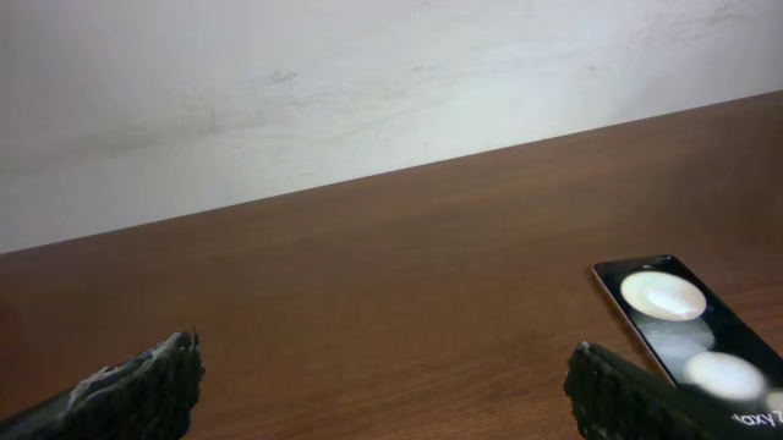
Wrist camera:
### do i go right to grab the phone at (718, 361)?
Yes

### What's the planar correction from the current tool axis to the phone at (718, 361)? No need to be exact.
21 cm right and 12 cm down

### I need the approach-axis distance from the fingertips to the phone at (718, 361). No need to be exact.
12 cm

